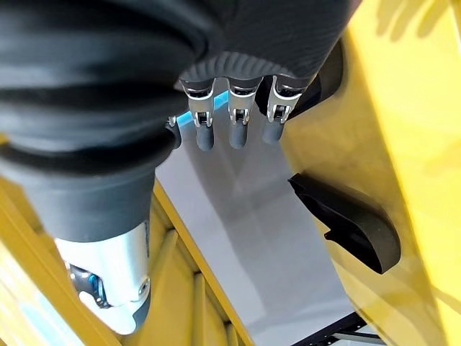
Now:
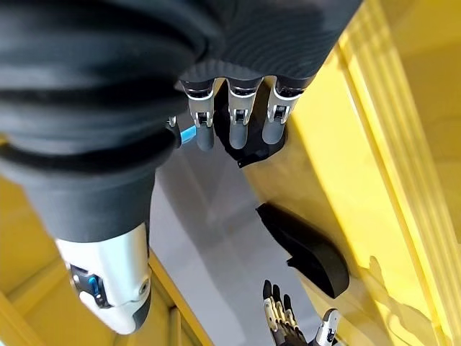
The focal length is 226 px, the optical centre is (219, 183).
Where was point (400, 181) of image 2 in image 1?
out of view
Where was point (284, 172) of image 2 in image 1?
[331, 129]
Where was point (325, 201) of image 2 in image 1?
[384, 159]
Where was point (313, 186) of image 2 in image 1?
[370, 141]
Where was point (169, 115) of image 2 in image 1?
on the gripper
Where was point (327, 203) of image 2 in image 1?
[386, 162]
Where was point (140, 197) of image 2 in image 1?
on the gripper
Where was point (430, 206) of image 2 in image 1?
out of view
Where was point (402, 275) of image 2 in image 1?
out of view
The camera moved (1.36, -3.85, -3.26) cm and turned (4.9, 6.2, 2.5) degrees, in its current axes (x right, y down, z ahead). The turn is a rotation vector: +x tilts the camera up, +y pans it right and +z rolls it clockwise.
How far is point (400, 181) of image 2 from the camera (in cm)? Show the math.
In image 1: out of view, so can't triangulate
Estimated depth ≈ 20.9 cm
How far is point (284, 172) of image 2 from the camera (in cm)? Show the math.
In image 1: (331, 129)
Lens distortion: small
Without the rotation = (331, 129) rotated by (-4.9, -6.2, -2.5) degrees = (299, 147)
Shift in y = 147 − 172 = -25 px
Pixels from centre = 147 − 183 = -36 px
Depth = (focal length × move down − pixels from centre × move ahead) / shift = (226 × (-3.85) − (-36) × (-3.26)) / (-25) = (-870.1 − 117.36) / (-25) = -987.46 / (-25) = 39.5 cm
